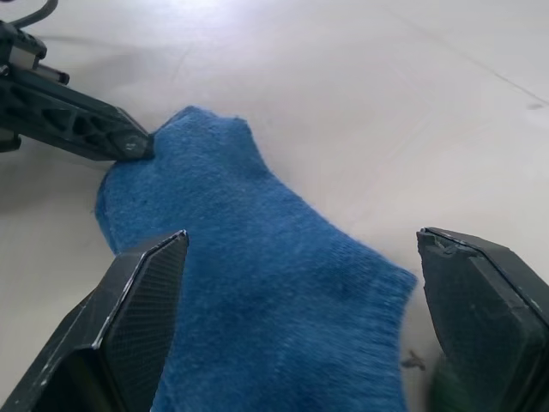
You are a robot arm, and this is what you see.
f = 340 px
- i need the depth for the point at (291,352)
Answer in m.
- 0.104 m.
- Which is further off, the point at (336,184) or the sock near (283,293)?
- The point at (336,184).
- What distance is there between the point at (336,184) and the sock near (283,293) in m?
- 0.080 m.
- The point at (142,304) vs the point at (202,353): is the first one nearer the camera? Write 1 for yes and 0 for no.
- 1
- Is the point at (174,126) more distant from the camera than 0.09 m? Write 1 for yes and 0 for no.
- 1
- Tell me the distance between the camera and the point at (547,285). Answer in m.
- 0.064 m.
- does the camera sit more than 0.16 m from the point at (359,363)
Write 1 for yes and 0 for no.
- 0
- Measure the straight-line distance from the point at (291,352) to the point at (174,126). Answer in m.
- 0.125 m.
